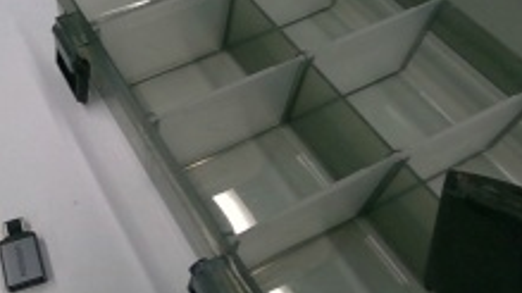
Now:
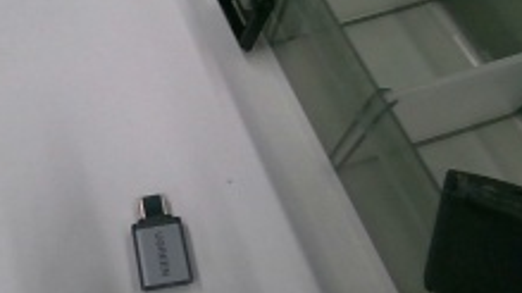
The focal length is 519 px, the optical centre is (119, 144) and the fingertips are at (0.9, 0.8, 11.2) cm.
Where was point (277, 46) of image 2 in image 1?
[106, 97]
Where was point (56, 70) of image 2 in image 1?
out of view
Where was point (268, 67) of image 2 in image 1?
[102, 114]
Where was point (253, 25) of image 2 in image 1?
[80, 83]
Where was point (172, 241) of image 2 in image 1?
[28, 250]
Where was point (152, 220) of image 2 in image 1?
[13, 237]
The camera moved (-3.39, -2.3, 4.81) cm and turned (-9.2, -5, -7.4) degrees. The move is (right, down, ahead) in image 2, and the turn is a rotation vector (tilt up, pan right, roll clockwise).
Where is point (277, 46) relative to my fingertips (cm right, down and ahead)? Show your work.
Same point in image 1: (106, 97)
Lens distortion: small
Corrected for the turn = (106, 97) rotated by (9.2, 5, 7.4) degrees = (163, 13)
Disparity in x = 163 − 277 = -114 px
Pixels from centre = 163 − 119 = 44 px
Depth = (focal length × move right − pixels from centre × move ahead) / disparity = (519 × (-3.39) − 44 × 4.81) / (-114) = (-1759.41 − 211.64) / (-114) = -1971.05 / (-114) = 17.3 cm
Right of the camera = (x − centre x) × depth / focal length = (277 − 119) × 17.3 / 519 = 5.3 cm
Down from the camera = (y − centre y) × depth / focal length = (46 − 144) × 17.3 / 519 = -3.3 cm
Offset = (right, down, depth) − fingertips = (5.3, -3.3, 17.3) − (0.9, 0.8, 11.2) = (4.4, -4.1, 6.1) cm
Would closing now pinch that exact spot? no
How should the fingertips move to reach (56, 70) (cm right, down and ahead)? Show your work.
Same point in image 1: out of view, so can't triangulate
Estimated depth ≈ 18.0 cm
Right of the camera = (x − centre x) × depth / focal length = (56 − 119) × 18.0 / 519 = -2.2 cm
Down from the camera = (y − centre y) × depth / focal length = (70 − 144) × 18.0 / 519 = -2.6 cm
Offset = (right, down, depth) − fingertips = (-2.2, -2.6, 18.0) − (0.9, 0.8, 11.2) = (-3.1, -3.4, 6.8) cm
Would closing now pinch that exact spot? no
